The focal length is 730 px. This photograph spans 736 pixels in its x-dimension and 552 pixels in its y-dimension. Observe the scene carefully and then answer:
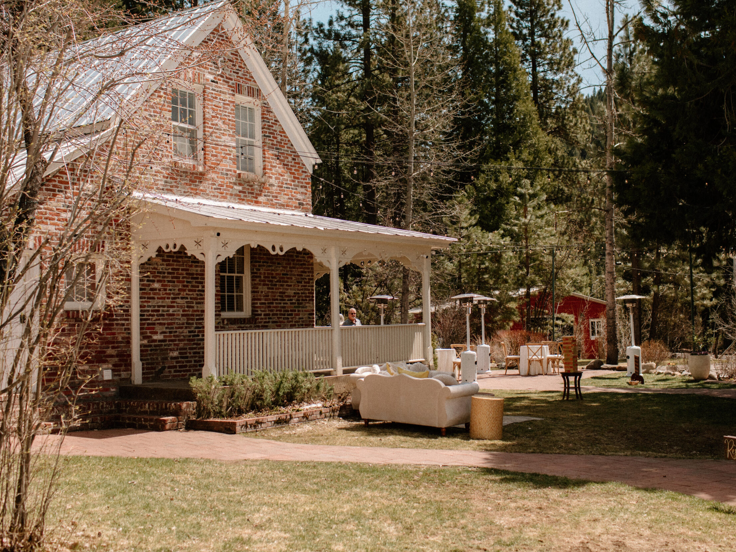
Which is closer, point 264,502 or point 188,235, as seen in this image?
point 264,502

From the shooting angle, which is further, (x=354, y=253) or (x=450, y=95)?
(x=450, y=95)

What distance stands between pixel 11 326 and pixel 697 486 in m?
6.53

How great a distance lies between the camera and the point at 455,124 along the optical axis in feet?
117

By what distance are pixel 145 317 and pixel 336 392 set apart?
3717mm

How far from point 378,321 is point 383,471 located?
22.9 metres

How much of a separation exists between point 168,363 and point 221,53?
705 cm

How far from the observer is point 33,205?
5562mm

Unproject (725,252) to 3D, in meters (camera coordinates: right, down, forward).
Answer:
(7.00, -0.46, 14.15)

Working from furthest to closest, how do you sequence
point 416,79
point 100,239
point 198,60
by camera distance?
point 416,79 → point 198,60 → point 100,239

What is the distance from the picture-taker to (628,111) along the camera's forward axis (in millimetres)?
19321

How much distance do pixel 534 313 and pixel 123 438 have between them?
2455 cm

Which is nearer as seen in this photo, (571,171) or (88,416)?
(88,416)

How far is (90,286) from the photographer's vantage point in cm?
1196

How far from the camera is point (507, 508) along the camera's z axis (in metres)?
6.48

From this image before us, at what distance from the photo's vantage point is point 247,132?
15.4 m

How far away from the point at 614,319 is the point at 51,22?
20.3 metres

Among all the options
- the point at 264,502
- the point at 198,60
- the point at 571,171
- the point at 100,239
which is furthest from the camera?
the point at 571,171

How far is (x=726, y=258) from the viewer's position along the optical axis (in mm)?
16743

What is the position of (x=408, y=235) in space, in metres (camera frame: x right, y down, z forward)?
(0.84, -0.85, 15.13)

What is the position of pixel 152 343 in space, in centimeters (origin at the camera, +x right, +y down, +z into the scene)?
(-386, 121, 1302)

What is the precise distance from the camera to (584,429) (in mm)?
11195

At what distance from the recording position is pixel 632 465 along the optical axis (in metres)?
8.53
